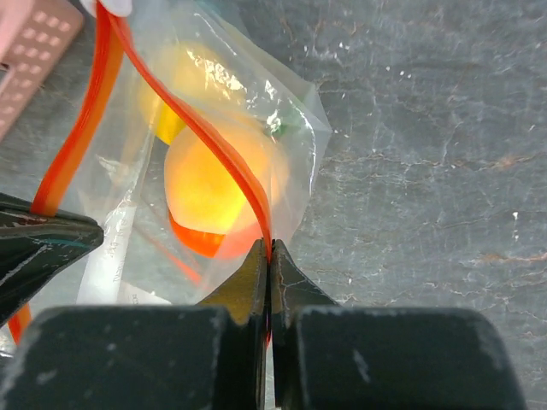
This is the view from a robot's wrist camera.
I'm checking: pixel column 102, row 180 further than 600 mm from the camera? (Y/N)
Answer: N
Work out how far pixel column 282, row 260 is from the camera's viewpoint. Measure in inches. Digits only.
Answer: 4.6
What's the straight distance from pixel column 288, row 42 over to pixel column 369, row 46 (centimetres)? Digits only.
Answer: 7.2
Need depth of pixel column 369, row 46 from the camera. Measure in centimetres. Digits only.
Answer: 29.3
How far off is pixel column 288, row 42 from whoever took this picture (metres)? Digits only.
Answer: 0.292
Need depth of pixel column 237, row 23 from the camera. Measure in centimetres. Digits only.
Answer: 28.8
